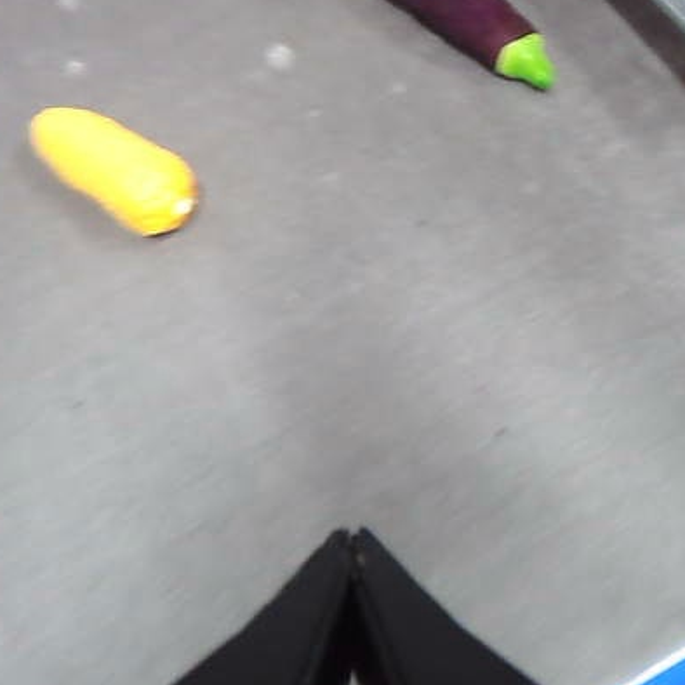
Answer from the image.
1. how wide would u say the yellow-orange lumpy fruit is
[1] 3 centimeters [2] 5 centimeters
[2]
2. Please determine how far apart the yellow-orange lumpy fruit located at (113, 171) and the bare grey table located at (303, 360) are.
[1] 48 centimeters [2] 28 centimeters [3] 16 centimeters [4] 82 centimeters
[3]
